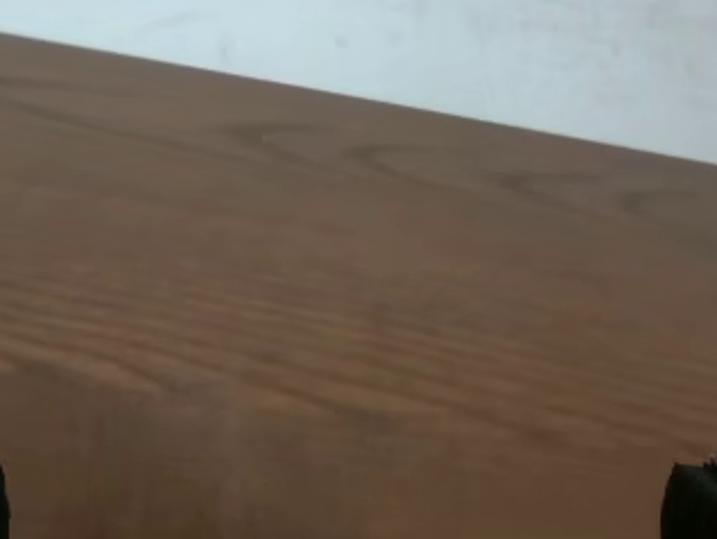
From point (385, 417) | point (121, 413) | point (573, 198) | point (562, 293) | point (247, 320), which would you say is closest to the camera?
point (121, 413)

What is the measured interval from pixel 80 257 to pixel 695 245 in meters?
0.408

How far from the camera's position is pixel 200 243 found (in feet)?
1.315

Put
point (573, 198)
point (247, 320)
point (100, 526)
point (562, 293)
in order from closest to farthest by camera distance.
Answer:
point (100, 526)
point (247, 320)
point (562, 293)
point (573, 198)

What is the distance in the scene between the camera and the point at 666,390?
384 mm

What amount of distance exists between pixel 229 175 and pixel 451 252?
0.147m

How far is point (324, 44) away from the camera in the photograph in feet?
1.902

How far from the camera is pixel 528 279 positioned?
44.1cm

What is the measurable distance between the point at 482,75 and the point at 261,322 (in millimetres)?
337

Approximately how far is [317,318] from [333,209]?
108mm

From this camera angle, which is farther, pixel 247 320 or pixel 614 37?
pixel 614 37

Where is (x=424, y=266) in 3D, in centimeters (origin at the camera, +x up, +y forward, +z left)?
(0.2, 42.8, -3.8)

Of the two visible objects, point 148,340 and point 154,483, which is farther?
point 148,340

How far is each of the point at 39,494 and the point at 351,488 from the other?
115 mm

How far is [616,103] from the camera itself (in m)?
0.616

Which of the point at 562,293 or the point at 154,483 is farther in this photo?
the point at 562,293

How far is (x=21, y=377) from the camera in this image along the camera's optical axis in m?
0.301

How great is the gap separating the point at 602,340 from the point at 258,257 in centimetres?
19.4

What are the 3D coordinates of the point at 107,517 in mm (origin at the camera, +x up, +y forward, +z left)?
(-87, 261, 89)

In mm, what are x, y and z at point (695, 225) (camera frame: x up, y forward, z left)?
(33, 548, -249)

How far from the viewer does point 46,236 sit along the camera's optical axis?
1.234 ft

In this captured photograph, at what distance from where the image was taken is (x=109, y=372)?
0.313 meters

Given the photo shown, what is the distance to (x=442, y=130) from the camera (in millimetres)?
590
